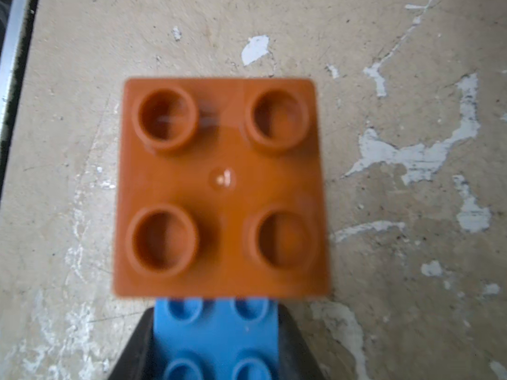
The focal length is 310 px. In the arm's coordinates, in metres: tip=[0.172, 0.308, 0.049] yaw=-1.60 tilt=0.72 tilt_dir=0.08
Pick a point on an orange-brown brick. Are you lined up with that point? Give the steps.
Orange-brown brick: pixel (224, 187)
Where the gripper would land if lowered vertically: (212, 325)
Error right in the image ~ 0.006 m
Error up in the image ~ 0.033 m
Image right, in the arm's axes = (cos(yaw), sin(yaw)) = (cos(-1.60), sin(-1.60)) = (-0.029, -1.000)
Image up, in the arm's axes = (-sin(yaw), cos(yaw)) = (1.000, -0.029)
Move = error right * image right + error up * image up = 0.006 * (-0.029, -1.000) + 0.033 * (1.000, -0.029) = (0.033, -0.007) m
Goal = tip + move = (0.172, 0.308) + (0.033, -0.007) = (0.205, 0.301) m
Distance to move = sqrt(0.033**2 + (-0.007)**2) = 0.034 m
Lined up (within 0.02 m)? 0.034 >= 0.02, so no
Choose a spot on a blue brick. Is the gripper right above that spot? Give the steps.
Blue brick: pixel (214, 360)
Where the gripper would land if lowered vertically: (212, 325)
Error right in the image ~ 0.003 m
Error up in the image ~ -0.003 m
Image right, in the arm's axes = (cos(yaw), sin(yaw)) = (cos(-1.60), sin(-1.60)) = (-0.029, -1.000)
Image up, in the arm's axes = (-sin(yaw), cos(yaw)) = (1.000, -0.029)
Move = error right * image right + error up * image up = 0.003 * (-0.029, -1.000) + (-0.003) * (1.000, -0.029) = (-0.003, -0.003) m
Goal = tip + move = (0.172, 0.308) + (-0.003, -0.003) = (0.169, 0.305) m
Distance to move = sqrt((-0.003)**2 + (-0.003)**2) = 0.004 m
Lined up (within 0.02 m)? 0.004 < 0.02, so yes
